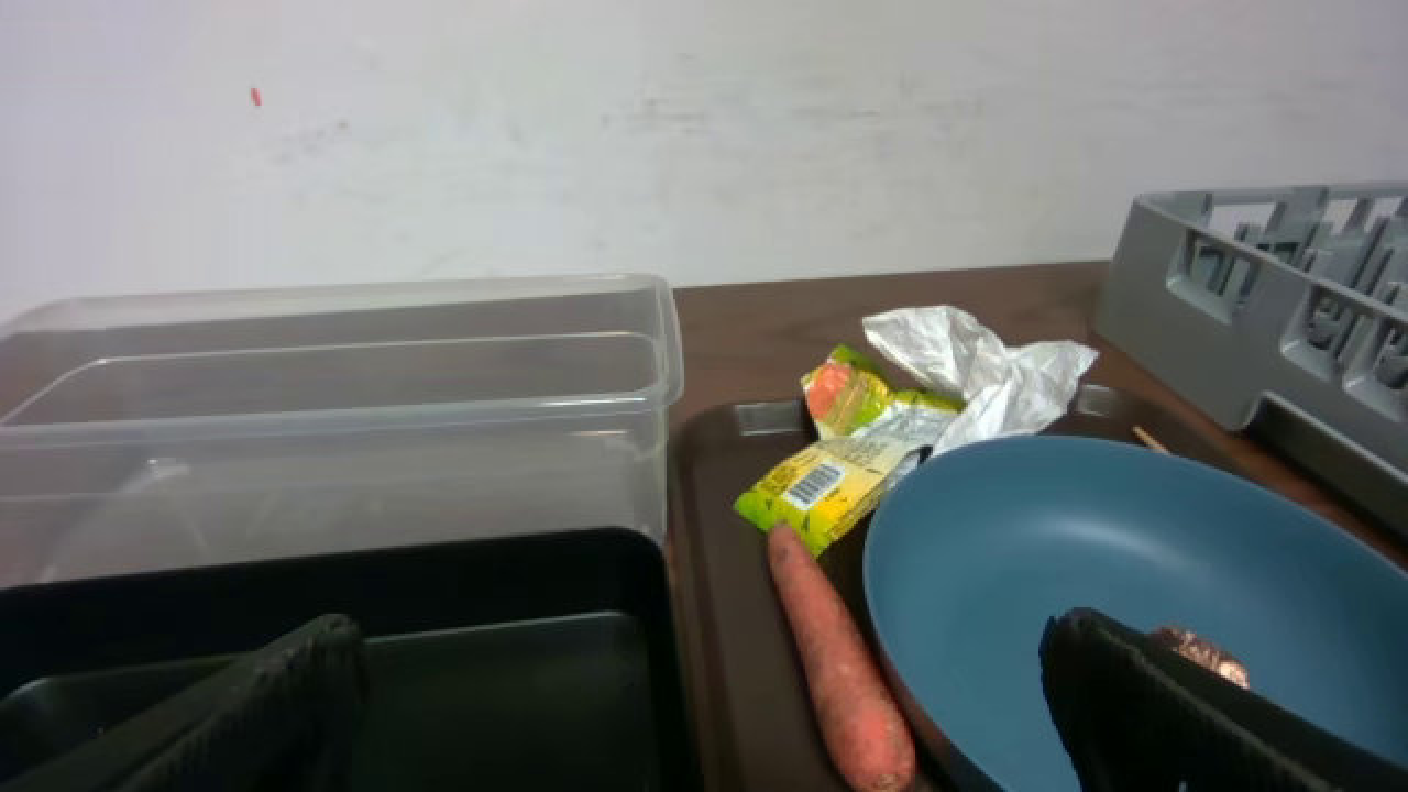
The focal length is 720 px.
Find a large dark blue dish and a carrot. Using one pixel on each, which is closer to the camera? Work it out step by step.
Large dark blue dish: at (1039, 526), depth ≈ 33.2 cm
Carrot: at (859, 713), depth ≈ 23.7 cm
Comparison: 23.7 < 33.2
Closer to the camera: carrot
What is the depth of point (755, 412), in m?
0.427
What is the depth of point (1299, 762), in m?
0.058
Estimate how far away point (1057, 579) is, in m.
0.322
